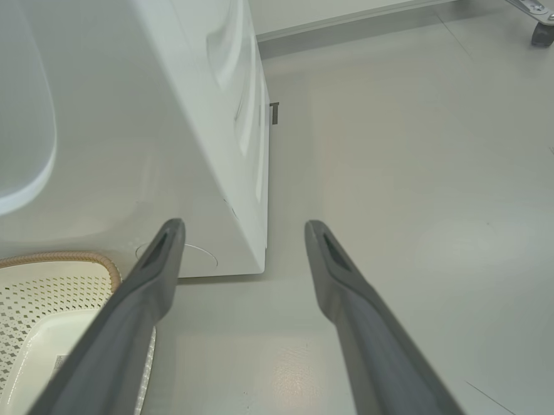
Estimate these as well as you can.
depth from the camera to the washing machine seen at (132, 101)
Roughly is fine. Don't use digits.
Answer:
Twenty-two centimetres
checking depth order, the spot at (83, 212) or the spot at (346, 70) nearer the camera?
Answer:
The spot at (83, 212)
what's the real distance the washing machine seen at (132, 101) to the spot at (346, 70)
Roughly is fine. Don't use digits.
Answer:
Seventy-five centimetres
